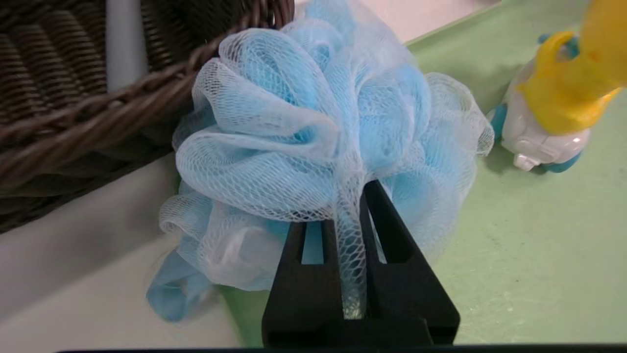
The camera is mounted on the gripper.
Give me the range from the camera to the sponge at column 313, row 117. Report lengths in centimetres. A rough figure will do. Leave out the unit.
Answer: 13
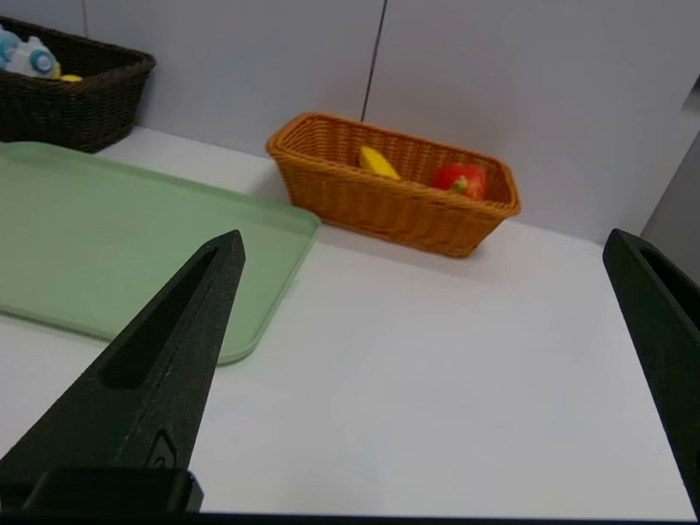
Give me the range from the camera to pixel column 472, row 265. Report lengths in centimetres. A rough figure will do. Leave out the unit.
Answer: 56
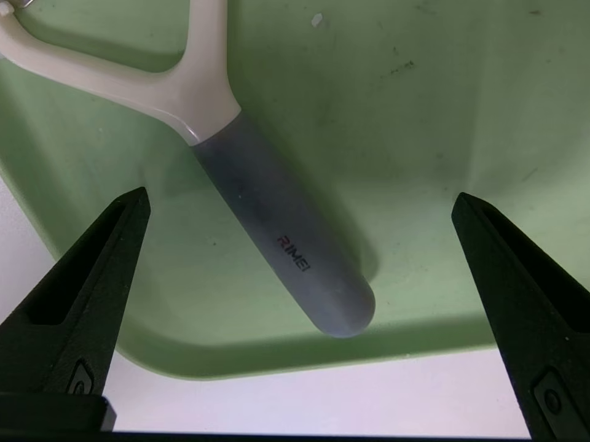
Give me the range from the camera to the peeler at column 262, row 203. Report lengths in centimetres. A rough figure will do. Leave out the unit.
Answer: 11
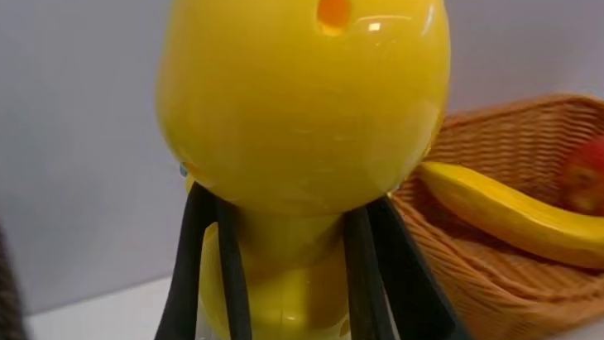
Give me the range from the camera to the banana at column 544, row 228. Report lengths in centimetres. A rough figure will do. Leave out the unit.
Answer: 40
